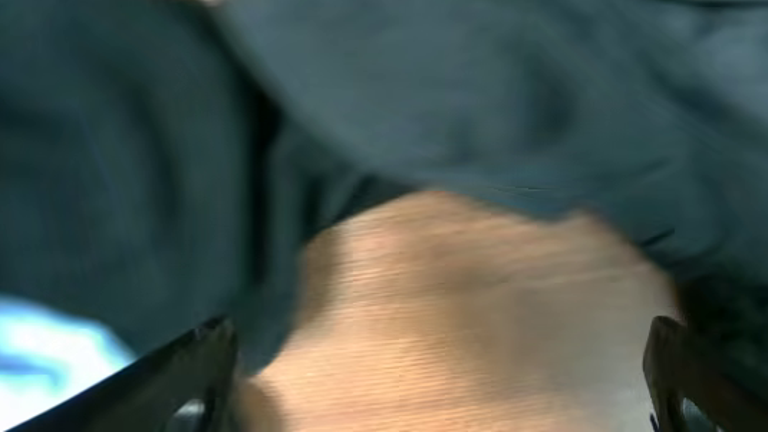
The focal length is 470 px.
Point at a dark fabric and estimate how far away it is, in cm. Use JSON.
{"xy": [165, 190], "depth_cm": 15.1}
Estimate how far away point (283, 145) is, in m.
0.166
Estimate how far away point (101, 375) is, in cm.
15.6
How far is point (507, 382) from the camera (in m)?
0.209
